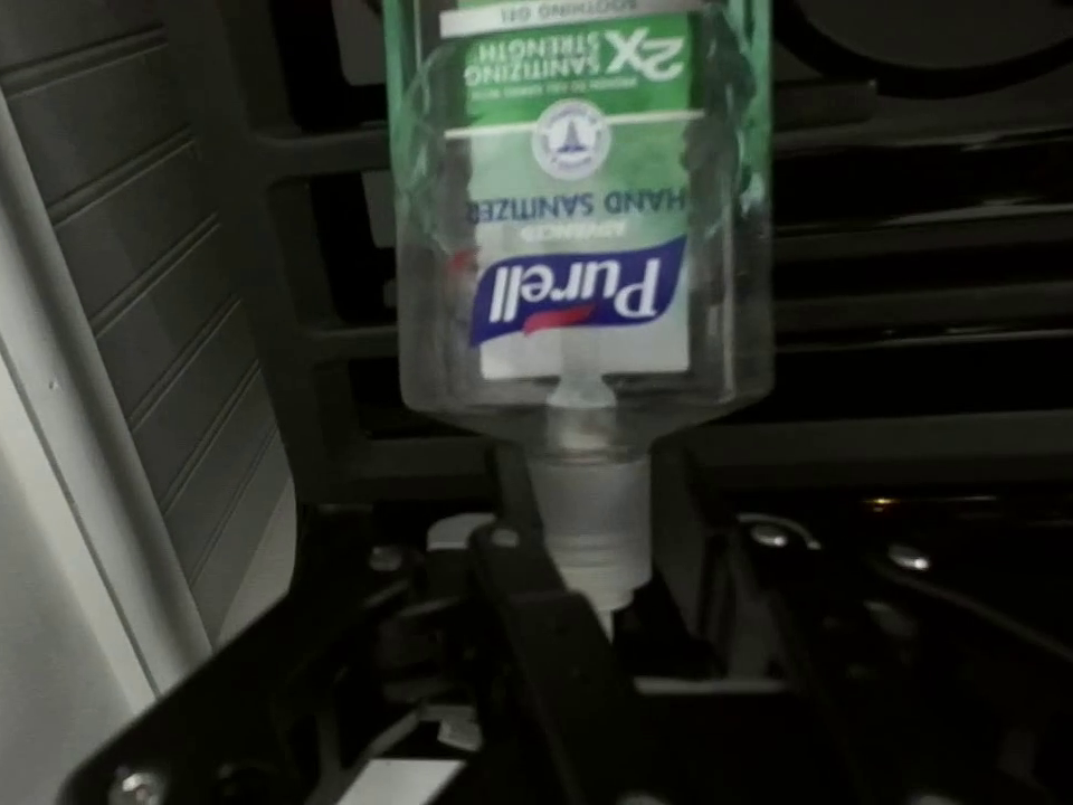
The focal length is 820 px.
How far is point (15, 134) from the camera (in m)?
0.24
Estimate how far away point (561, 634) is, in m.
0.10
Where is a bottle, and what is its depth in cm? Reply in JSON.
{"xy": [578, 107], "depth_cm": 13.5}
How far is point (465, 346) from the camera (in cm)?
14.8
